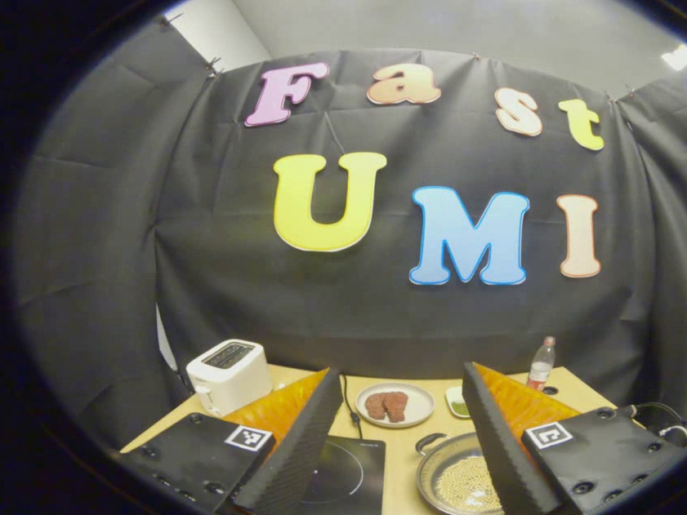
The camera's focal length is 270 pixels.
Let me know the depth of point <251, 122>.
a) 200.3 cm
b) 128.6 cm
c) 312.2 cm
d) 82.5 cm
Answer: d)
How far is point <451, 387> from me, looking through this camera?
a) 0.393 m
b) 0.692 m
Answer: b)
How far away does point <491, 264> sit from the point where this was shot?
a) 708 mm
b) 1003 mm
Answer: a)
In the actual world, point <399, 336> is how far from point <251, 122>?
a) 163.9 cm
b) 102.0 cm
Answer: b)
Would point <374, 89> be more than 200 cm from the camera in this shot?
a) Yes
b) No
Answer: b)
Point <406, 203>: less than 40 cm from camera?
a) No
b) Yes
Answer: a)
